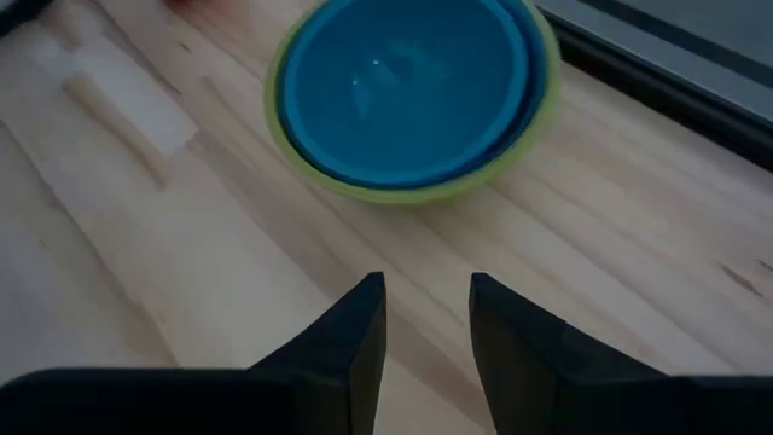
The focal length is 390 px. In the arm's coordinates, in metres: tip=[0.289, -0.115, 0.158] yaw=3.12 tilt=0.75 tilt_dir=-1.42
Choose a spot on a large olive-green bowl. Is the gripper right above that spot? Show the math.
Large olive-green bowl: at (449, 187)
Going straight down, the gripper lands at: (446, 339)
Offset right in the picture ≈ 0.008 m
Offset up in the picture ≈ 0.075 m
Picture right, in the arm's axes = (cos(yaw), sin(yaw)) = (cos(3.12), sin(3.12)) = (-1.000, 0.022)
Picture up, in the arm's axes = (-sin(yaw), cos(yaw)) = (-0.022, -1.000)
Move = offset right × picture right + offset up × picture up = 0.008 × (-1.000, 0.022) + 0.075 × (-0.022, -1.000) = (-0.010, -0.075) m
Target = tip + move = (0.289, -0.115) + (-0.010, -0.075) = (0.279, -0.190) m
Length of the move = √((-0.010)² + (-0.075)²) = 0.076 m
Lined up (within 0.02 m)? 0.076 ≥ 0.02, so no
